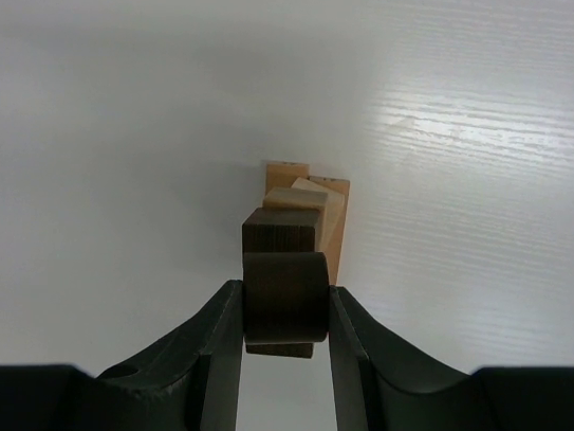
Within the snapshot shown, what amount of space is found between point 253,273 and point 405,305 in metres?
0.17

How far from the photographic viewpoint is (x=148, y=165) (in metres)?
0.28

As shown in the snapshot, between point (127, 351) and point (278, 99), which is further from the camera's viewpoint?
point (127, 351)

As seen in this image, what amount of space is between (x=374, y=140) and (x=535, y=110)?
91 mm

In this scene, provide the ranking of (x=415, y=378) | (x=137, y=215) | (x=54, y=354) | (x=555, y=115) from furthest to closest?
(x=54, y=354), (x=137, y=215), (x=555, y=115), (x=415, y=378)

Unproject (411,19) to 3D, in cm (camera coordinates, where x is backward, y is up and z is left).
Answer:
(-23.2, 10.8, -6.9)

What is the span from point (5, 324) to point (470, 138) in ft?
1.20

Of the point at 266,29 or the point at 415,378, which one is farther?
the point at 266,29

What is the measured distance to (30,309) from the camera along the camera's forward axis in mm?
318

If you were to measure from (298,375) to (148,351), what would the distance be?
23.7 cm

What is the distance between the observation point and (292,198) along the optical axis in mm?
189

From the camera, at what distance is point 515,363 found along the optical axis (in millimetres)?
274

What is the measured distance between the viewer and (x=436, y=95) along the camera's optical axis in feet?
0.79

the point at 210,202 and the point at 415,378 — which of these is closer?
the point at 415,378

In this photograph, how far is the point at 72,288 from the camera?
0.31 meters

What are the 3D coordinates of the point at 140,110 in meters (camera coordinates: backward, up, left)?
(-0.267, 0.066, 0.093)

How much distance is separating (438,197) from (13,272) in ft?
1.01

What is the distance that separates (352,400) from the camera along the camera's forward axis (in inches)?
3.51

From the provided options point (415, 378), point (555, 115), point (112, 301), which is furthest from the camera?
point (112, 301)

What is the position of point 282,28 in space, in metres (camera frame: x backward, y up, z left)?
(-0.243, 0.108, 0.002)

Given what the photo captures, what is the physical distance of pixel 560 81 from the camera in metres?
0.23

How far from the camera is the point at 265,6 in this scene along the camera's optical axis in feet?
0.79

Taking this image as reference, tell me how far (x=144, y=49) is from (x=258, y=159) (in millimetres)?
96
